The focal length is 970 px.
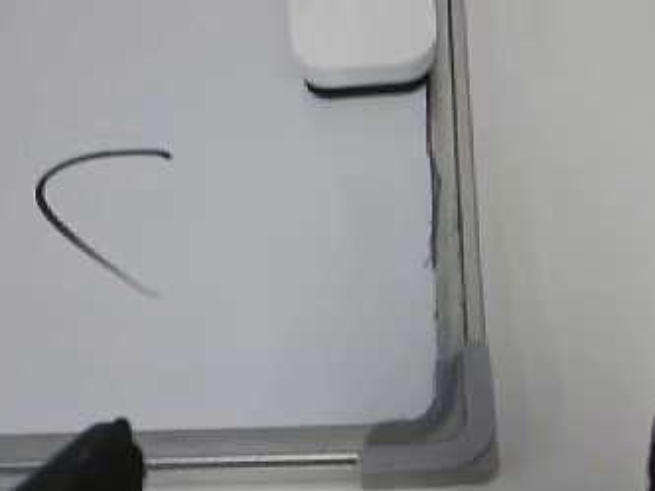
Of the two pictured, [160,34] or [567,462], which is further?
[160,34]

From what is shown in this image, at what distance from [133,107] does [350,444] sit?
0.186m

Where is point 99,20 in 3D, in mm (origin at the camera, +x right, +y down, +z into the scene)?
(-103, -102, 457)

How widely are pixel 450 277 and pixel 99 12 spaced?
217 millimetres

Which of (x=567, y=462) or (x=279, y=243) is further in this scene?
(x=279, y=243)

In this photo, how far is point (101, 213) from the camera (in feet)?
1.299

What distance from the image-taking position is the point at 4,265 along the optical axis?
1.271ft

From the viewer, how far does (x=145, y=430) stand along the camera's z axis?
13.37 inches

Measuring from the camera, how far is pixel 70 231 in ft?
1.290

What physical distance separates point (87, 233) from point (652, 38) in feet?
0.838

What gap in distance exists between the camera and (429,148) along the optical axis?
15.44 inches

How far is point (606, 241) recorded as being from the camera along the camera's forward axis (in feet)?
1.214

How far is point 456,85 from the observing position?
1.359ft

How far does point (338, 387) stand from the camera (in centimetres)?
33.8

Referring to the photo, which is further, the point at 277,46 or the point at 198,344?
the point at 277,46

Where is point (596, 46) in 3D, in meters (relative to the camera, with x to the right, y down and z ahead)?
(0.119, -0.088, 0.425)

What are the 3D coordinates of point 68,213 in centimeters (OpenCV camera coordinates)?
(-10.3, -1.2, 39.8)

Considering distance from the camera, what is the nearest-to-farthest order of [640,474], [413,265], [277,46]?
1. [640,474]
2. [413,265]
3. [277,46]

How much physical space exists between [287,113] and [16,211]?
11.6 cm

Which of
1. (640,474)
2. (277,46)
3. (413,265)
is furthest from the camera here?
(277,46)

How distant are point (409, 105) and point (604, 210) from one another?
0.092m

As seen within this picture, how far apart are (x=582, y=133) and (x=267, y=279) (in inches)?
5.76

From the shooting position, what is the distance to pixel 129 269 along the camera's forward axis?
379 millimetres
